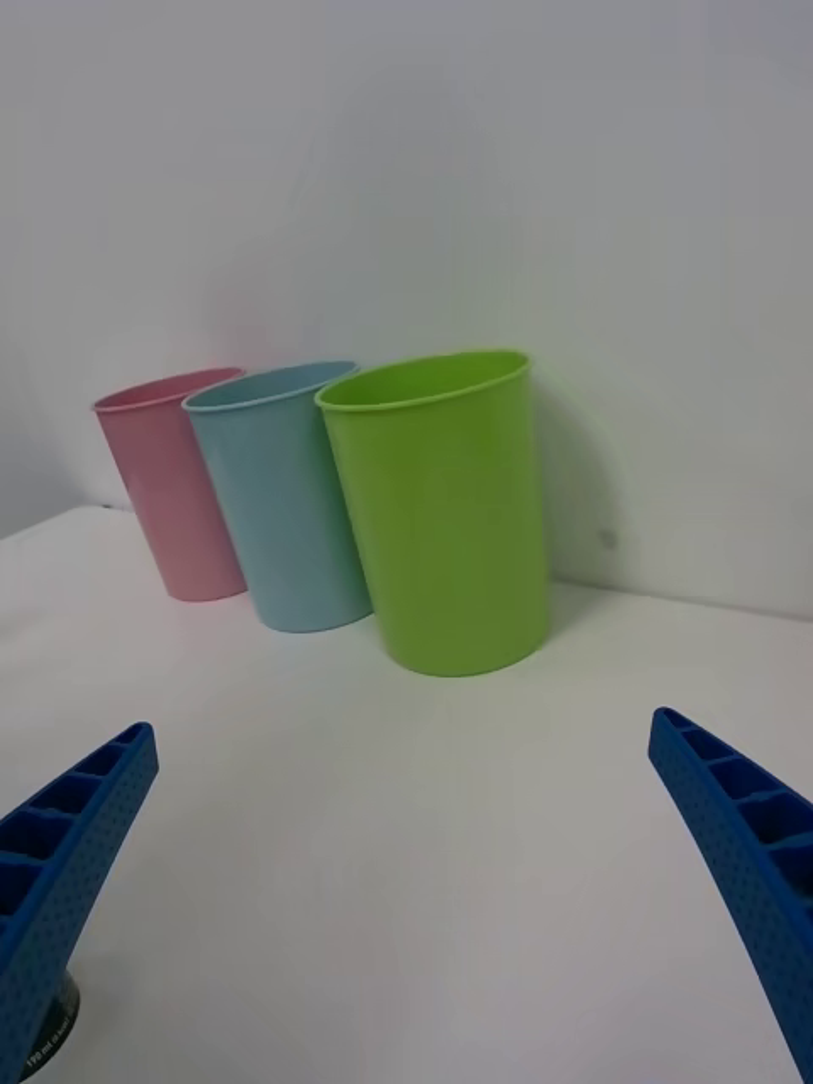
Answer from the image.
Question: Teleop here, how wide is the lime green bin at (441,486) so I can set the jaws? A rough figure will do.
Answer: ~142 millimetres.

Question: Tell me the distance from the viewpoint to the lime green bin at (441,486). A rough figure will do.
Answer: ~454 millimetres.

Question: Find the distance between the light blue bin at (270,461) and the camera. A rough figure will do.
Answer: ~550 millimetres.

